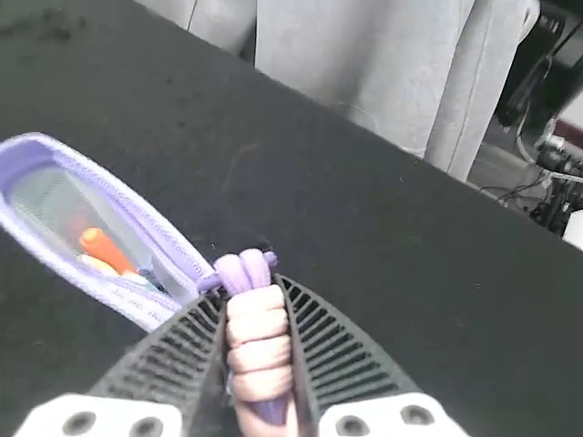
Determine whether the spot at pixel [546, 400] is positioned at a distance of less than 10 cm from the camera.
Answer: no
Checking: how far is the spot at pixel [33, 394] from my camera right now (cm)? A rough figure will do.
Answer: Depth: 26 cm.
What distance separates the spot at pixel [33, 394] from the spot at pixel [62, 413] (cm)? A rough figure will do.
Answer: Straight line: 24 cm.
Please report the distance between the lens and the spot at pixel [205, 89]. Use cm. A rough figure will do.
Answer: About 39 cm.
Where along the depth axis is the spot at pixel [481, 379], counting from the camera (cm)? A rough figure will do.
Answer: Looks like 28 cm.
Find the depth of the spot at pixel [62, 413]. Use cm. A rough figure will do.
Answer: Close to 7 cm.
